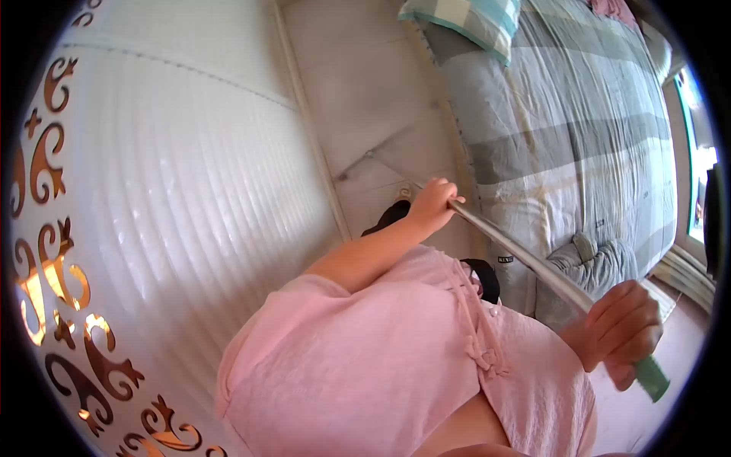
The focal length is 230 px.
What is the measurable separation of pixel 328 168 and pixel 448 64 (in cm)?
81.1

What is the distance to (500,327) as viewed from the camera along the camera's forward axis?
0.203m

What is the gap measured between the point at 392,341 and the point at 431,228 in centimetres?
27.4

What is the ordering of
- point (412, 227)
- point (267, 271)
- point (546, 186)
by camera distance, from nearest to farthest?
point (412, 227) < point (267, 271) < point (546, 186)

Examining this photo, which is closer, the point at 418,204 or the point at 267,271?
the point at 418,204

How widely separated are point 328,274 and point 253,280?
0.692 ft

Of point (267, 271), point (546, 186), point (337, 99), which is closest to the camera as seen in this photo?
point (267, 271)

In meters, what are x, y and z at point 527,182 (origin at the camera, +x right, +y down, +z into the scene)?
(0.573, -0.139, 0.679)

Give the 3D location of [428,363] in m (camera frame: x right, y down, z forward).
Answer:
(0.047, 0.109, 0.152)

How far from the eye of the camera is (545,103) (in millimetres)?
587

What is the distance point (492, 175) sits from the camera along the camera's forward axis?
71.2cm

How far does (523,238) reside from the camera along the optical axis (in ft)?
2.446

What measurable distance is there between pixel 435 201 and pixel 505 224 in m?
0.506

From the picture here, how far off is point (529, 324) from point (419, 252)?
236mm

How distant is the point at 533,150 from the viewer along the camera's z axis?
645 millimetres

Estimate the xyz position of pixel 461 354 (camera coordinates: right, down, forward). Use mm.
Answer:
(80, 113, 163)

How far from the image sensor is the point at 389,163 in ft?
4.003

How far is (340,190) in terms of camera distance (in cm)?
128.2

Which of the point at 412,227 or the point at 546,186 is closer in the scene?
the point at 412,227

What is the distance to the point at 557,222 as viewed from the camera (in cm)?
70.3

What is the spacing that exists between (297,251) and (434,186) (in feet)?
1.569

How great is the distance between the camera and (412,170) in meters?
1.209

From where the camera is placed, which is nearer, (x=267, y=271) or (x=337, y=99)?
(x=267, y=271)
